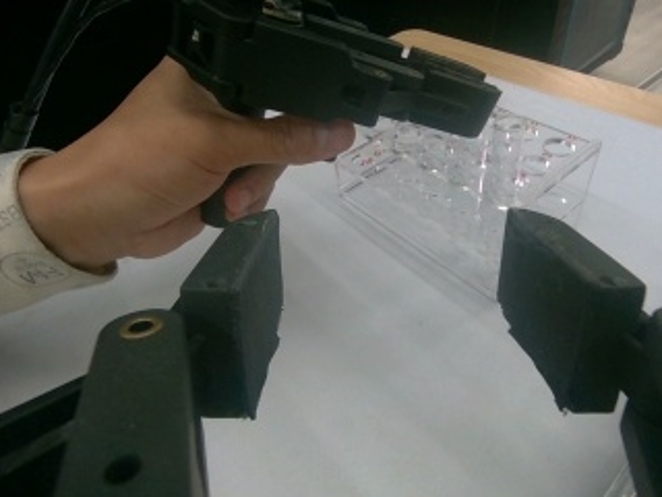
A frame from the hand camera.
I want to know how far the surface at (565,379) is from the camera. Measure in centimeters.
7.8
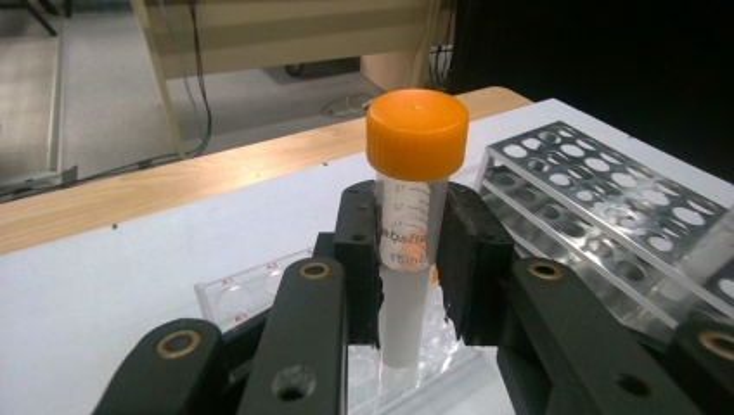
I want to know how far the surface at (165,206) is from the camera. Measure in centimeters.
36.4
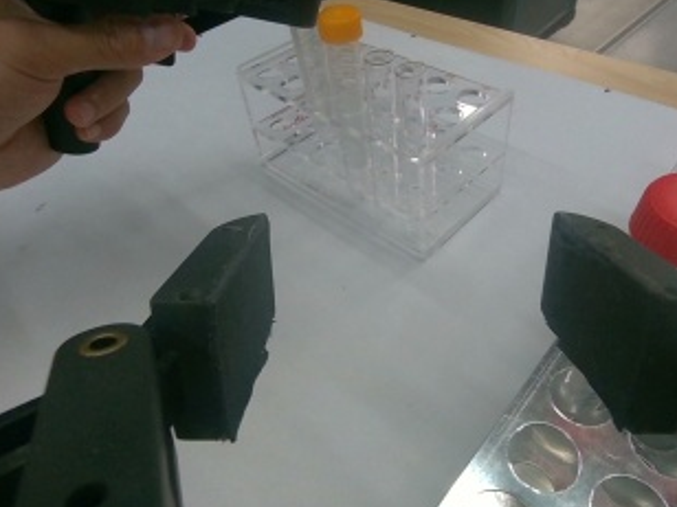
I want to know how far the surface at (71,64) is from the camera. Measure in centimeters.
20.2
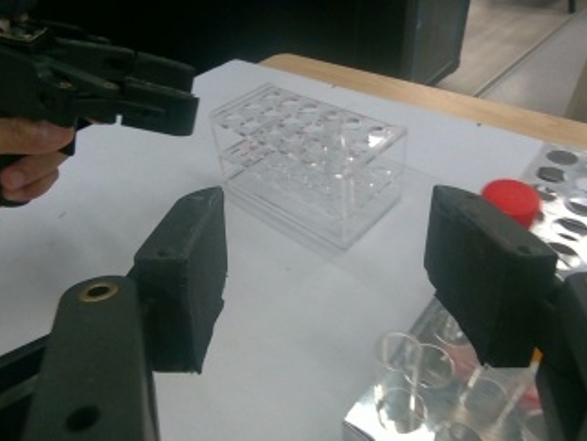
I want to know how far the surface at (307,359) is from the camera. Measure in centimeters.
25.2
